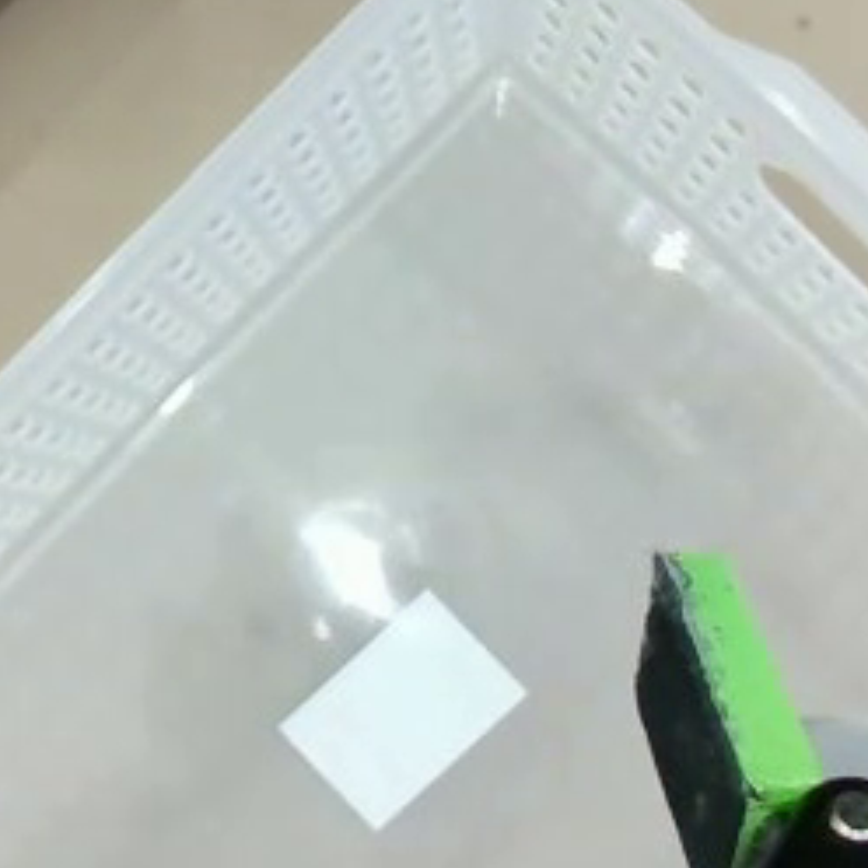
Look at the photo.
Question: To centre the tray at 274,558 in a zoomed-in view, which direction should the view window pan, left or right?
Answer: left

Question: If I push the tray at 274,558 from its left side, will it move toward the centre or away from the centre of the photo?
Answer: toward the centre

